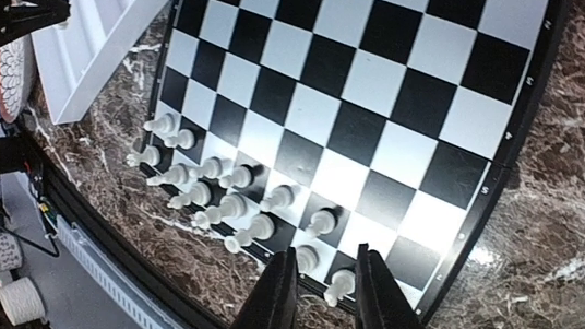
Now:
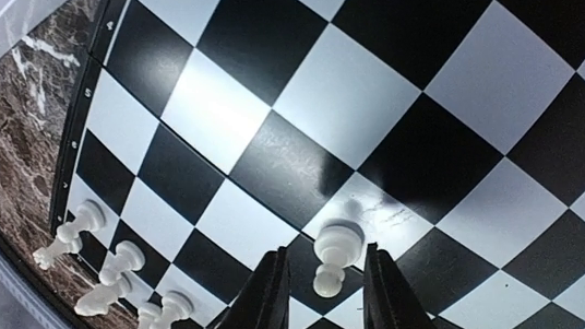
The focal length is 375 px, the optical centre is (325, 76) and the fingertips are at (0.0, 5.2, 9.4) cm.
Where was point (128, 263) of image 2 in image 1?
[183, 141]
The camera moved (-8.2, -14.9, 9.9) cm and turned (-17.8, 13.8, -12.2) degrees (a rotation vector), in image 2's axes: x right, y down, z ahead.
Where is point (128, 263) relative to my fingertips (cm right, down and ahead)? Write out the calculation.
Same point in image 1: (183, 141)
Lens distortion: too large to triangulate
Depth ≈ 14.3 cm
Right of the camera ≈ -9.2 cm
Down from the camera ≈ 8.7 cm
From the fingertips = (right, down, depth) − fingertips = (-9.2, 8.7, 14.3) − (0.0, 5.2, 9.4) = (-9.2, 3.5, 4.9) cm
Between the fingers? no
